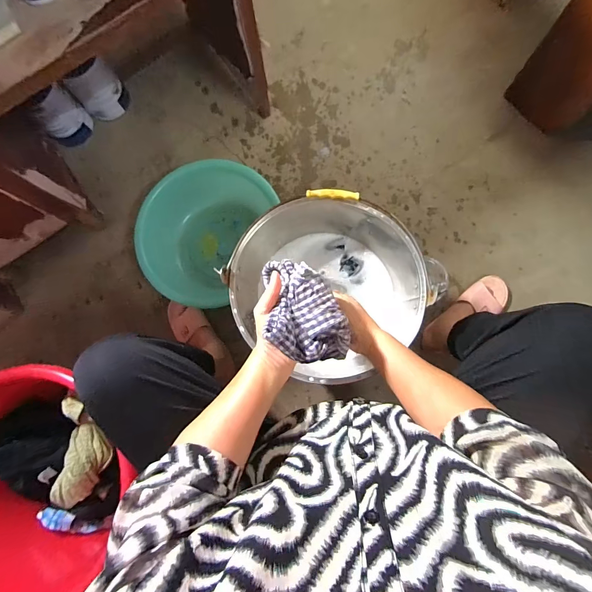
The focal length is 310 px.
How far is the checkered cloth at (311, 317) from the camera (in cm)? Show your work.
Endpoints: (303, 262), (303, 363)
Actual size: about 14.0 cm
Size in the image = 363 - 262 = 101 px
Distance from the camera = focal length * actual size / size in the image = 310 * 14.0 / 101 = 43.0 cm
